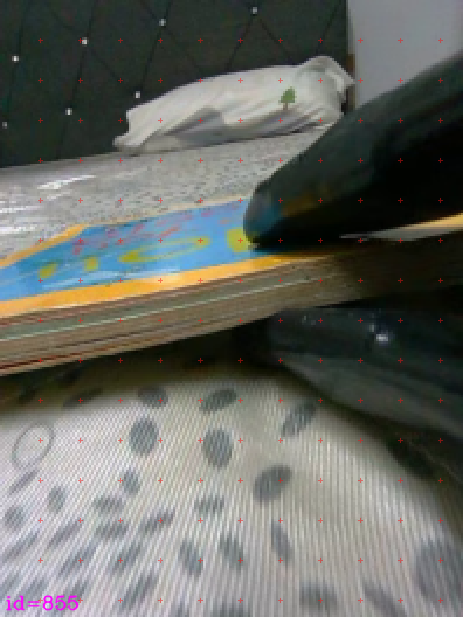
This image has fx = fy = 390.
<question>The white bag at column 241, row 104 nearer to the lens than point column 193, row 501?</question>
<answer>Nope</answer>
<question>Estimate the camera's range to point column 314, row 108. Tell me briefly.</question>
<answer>Roughly 98.8 centimetres from the viewpoint.</answer>
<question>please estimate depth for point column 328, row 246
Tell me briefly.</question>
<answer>It's roughly 8.2 centimetres from the lens.</answer>
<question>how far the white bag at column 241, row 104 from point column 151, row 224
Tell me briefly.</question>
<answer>Around 97.8 centimetres, point to point.</answer>
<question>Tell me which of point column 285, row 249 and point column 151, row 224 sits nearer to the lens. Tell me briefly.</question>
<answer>Point column 285, row 249 is the nearer one.</answer>
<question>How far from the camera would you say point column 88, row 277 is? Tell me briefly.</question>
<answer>The camera is 10.6 centimetres from point column 88, row 277.</answer>
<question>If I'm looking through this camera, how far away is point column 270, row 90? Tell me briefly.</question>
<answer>Looks like 102.8 centimetres.</answer>
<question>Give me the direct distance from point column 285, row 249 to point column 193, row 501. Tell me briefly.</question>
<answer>Roughly 5.3 centimetres in a straight line.</answer>
